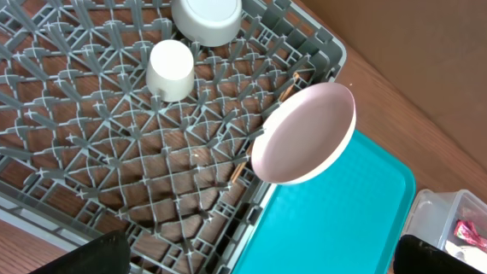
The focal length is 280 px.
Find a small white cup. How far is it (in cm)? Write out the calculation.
Pixel: (170, 68)
Edge pixels: (147, 70), (194, 70)
Size in pixels = 194 - 147 = 47 px
Physical size ≈ 6.4 cm
Depth = focal length * physical size / size in pixels = 280 * 6.4 / 47 = 38.1 cm
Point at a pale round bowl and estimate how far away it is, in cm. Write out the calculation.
Pixel: (208, 14)
Edge pixels: (173, 20), (240, 20)
Size in pixels = 240 - 173 = 67 px
Physical size ≈ 10.8 cm
Depth = focal length * physical size / size in pixels = 280 * 10.8 / 67 = 45.1 cm
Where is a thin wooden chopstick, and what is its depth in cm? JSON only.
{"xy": [237, 173], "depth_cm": 49.1}
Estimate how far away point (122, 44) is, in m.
0.460
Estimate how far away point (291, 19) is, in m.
0.506
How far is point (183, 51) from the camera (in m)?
0.381
